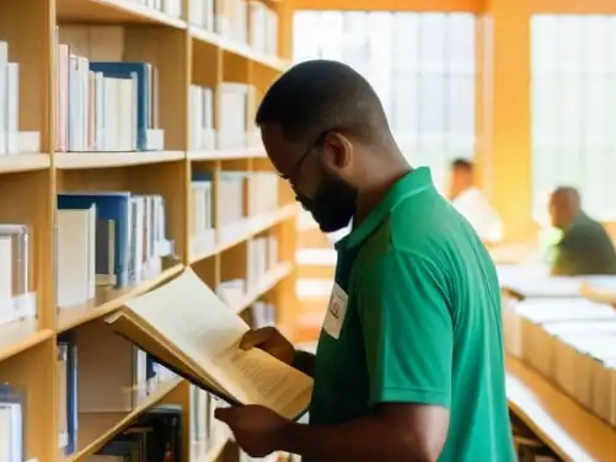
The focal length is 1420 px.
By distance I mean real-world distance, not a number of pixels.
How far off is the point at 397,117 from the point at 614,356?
318 inches

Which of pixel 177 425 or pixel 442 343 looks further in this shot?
pixel 177 425

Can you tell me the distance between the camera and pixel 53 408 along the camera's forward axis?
2859 mm

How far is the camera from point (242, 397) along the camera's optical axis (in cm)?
269

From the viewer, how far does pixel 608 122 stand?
39.2 ft

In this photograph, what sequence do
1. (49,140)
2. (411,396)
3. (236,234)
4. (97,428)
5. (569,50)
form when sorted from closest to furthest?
(411,396) < (49,140) < (97,428) < (236,234) < (569,50)

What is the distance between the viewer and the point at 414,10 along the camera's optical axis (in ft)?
38.0

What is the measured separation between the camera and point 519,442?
4877 millimetres

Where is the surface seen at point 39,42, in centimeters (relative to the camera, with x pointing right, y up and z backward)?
(-53, 37, -284)

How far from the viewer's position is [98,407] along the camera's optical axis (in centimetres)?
359

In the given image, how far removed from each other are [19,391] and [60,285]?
0.41 m

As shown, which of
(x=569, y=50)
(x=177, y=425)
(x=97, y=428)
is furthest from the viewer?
(x=569, y=50)

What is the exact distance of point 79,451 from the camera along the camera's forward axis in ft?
10.2

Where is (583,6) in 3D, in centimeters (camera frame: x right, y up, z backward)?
(224, 182, -1150)

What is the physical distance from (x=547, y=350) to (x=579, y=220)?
3289 millimetres

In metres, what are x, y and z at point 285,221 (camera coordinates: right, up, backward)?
(-0.13, 0.05, -8.18)

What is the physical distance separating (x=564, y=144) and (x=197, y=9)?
7403 millimetres

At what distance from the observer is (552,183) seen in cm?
1188

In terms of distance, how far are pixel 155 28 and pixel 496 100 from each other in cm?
750

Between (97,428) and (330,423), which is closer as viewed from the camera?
(330,423)

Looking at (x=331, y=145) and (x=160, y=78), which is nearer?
(x=331, y=145)

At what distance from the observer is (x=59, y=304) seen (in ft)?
10.4

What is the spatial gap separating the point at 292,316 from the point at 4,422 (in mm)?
8177
